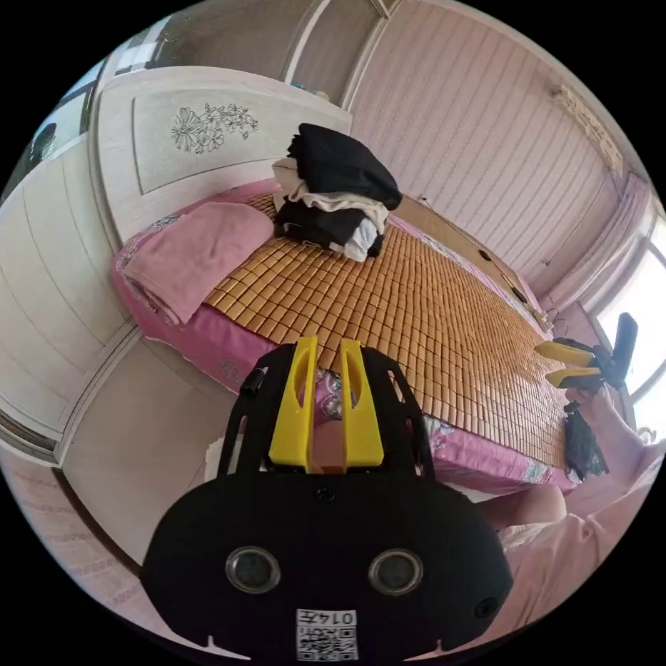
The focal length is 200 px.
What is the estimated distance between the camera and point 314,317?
1.173 ft

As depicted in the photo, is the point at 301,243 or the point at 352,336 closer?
the point at 352,336

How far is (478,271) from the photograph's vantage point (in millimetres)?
818

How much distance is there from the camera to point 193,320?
0.315 metres

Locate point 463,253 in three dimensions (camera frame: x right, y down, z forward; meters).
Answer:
(0.696, -0.430, 0.894)

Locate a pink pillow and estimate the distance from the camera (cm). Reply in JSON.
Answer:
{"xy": [198, 255], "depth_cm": 32.7}

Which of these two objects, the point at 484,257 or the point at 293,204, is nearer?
the point at 293,204

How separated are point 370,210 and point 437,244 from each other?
0.588 meters

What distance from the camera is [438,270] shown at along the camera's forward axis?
633 mm

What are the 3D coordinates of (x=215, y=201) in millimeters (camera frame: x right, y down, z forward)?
(-396, -443, 525)

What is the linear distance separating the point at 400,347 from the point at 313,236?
1.060 feet

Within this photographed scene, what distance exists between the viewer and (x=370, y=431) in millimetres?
68

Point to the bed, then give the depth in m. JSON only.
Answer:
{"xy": [445, 447], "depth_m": 0.300}

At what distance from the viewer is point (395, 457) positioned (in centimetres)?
5.9

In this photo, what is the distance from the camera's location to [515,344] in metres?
0.560

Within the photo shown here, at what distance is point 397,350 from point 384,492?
33.9 centimetres

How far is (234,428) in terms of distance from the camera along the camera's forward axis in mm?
67

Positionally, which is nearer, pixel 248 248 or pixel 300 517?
pixel 300 517

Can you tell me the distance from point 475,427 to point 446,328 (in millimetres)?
243
